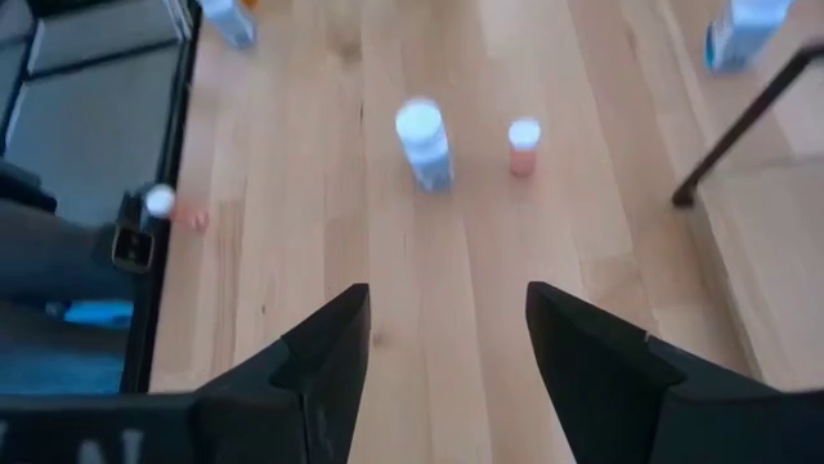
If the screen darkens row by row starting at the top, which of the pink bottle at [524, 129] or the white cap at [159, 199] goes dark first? The pink bottle.
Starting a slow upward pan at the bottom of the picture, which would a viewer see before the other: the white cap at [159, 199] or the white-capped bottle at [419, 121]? The white cap.
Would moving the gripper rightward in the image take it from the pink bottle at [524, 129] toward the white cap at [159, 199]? No.
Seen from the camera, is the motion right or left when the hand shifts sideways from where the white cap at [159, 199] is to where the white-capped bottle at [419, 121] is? Right.
